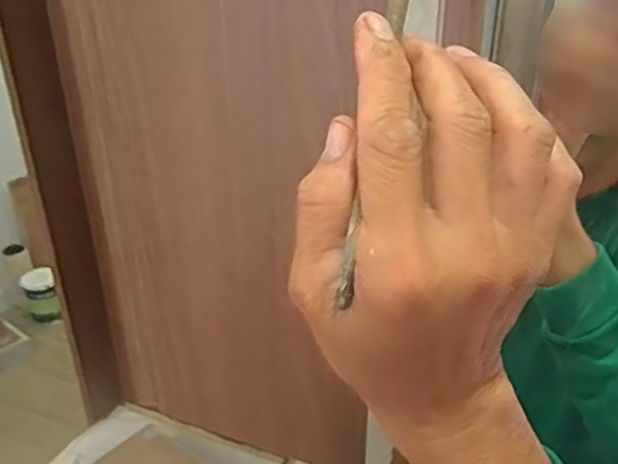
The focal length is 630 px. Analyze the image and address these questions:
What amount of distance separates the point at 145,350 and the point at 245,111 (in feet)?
0.73

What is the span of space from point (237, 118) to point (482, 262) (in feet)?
0.69

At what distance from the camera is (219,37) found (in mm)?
353

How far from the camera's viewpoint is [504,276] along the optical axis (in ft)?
0.67

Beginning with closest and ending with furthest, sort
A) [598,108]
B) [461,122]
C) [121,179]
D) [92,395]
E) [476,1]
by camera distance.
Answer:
[461,122], [476,1], [121,179], [598,108], [92,395]

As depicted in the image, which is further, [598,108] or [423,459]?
[598,108]

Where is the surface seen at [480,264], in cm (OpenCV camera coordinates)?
(5.5, 1.0, 19.8)

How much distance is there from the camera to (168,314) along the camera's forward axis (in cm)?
46.8

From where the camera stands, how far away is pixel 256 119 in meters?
0.37

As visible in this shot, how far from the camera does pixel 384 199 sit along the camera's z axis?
0.20 metres

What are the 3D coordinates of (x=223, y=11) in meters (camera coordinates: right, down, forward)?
(-0.043, -0.115, 0.343)

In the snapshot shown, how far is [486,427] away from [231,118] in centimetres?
22.2

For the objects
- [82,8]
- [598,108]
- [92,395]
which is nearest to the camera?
[82,8]

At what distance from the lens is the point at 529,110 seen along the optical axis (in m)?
0.21

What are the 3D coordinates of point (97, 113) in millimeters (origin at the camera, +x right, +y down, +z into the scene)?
(-128, -73, 415)

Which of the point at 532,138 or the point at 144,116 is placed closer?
the point at 532,138

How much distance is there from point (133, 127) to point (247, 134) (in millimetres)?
76

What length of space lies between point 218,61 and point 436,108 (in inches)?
7.25

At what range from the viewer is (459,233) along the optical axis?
0.662 ft

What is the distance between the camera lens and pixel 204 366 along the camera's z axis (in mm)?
474

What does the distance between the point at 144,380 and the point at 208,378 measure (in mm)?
67

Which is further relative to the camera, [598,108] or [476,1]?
[598,108]

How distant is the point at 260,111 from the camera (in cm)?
36.3
